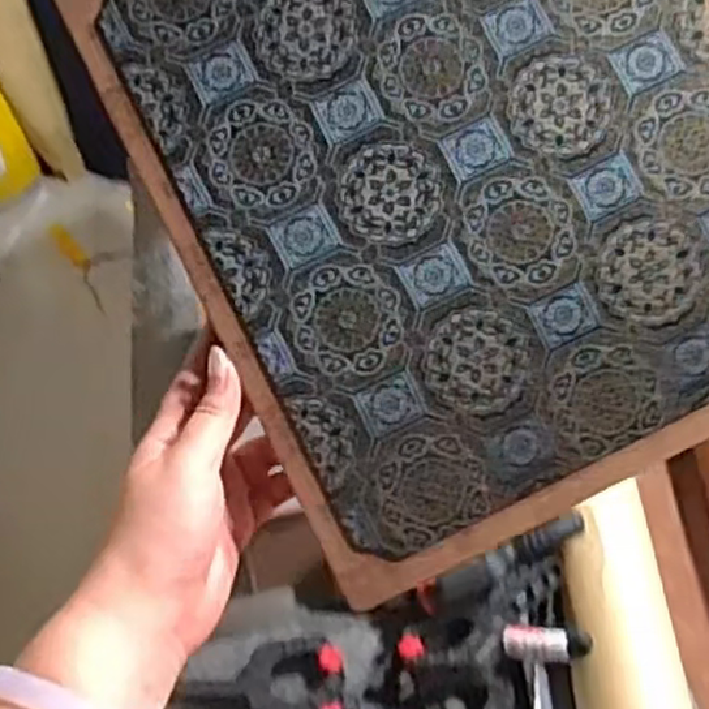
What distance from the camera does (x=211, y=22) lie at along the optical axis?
0.485m

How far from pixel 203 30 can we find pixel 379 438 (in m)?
0.227

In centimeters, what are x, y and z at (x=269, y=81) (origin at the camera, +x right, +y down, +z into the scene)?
(-4.3, -14.0, 48.2)

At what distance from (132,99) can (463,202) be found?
0.582ft

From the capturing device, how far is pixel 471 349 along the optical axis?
46.7 centimetres

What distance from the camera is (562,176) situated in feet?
1.528

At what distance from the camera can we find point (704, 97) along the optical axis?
46.0cm

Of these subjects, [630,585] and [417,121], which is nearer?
[417,121]

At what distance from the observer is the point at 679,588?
940mm

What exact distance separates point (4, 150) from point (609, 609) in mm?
1842

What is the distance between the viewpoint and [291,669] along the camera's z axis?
0.917m

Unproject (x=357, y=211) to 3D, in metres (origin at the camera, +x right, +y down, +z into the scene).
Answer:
(0.002, -0.072, 0.474)

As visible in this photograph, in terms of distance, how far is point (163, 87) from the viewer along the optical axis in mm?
486

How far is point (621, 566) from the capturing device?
34.99 inches

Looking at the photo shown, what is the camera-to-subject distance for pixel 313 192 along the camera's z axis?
478mm

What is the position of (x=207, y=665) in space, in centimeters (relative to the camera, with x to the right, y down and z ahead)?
(-13.4, 28.8, 90.2)

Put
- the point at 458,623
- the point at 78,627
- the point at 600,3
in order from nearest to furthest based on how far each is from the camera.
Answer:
the point at 78,627 < the point at 600,3 < the point at 458,623

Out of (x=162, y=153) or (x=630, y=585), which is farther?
(x=630, y=585)

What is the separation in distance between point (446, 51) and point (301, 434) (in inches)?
8.15

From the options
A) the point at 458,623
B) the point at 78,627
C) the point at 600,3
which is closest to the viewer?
the point at 78,627

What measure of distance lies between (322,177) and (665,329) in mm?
188

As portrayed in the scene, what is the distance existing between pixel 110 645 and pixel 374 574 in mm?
126

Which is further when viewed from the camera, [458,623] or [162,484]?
[458,623]
